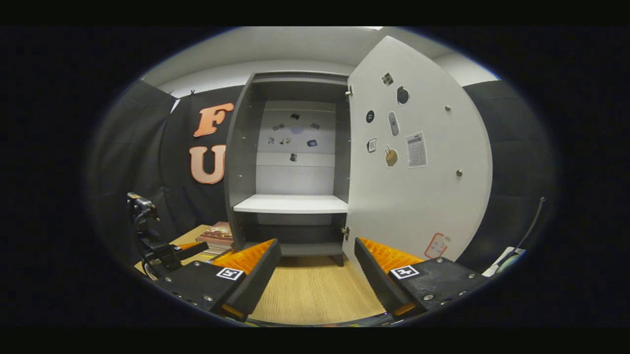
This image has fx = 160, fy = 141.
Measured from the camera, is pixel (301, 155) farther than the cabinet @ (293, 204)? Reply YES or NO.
YES.
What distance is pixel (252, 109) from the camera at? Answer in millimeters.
559 mm.
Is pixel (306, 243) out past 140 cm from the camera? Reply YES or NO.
NO.
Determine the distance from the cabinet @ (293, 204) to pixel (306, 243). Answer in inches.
9.5 in.
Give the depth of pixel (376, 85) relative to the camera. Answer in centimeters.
29.6 cm.
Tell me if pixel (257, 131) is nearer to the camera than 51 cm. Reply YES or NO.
NO.
